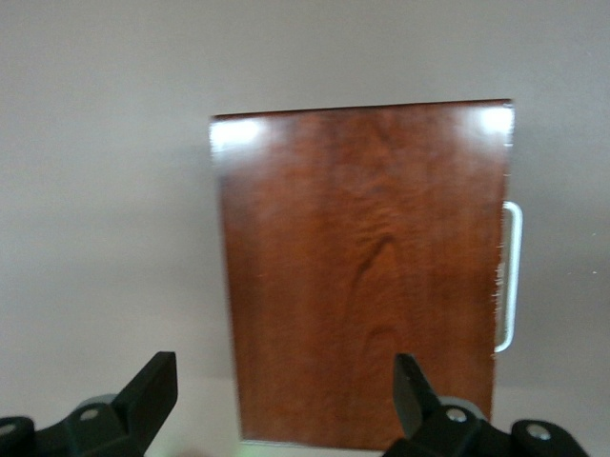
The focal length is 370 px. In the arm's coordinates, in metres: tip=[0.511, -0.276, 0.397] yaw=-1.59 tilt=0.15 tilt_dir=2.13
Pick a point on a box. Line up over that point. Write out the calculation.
Box: pixel (361, 276)
Going straight down, the gripper lands at: (321, 266)
Gap right in the image ≈ 0.037 m
Gap up in the image ≈ -0.010 m
Image right, in the arm's axes = (cos(yaw), sin(yaw)) = (cos(-1.59), sin(-1.59)) = (-0.019, -1.000)
Image up, in the arm's axes = (-sin(yaw), cos(yaw)) = (1.000, -0.019)
Move = gap right · image right + gap up · image up = 0.037 · (-0.019, -1.000) + (-0.010) · (1.000, -0.019) = (-0.011, -0.037) m
Target = tip + move = (0.511, -0.276) + (-0.011, -0.037) = (0.500, -0.313) m
Length of the move = √((-0.011)² + (-0.037)²) = 0.039 m
Lined up before the move (within 0.02 m)? 0.039 ≥ 0.02, so no
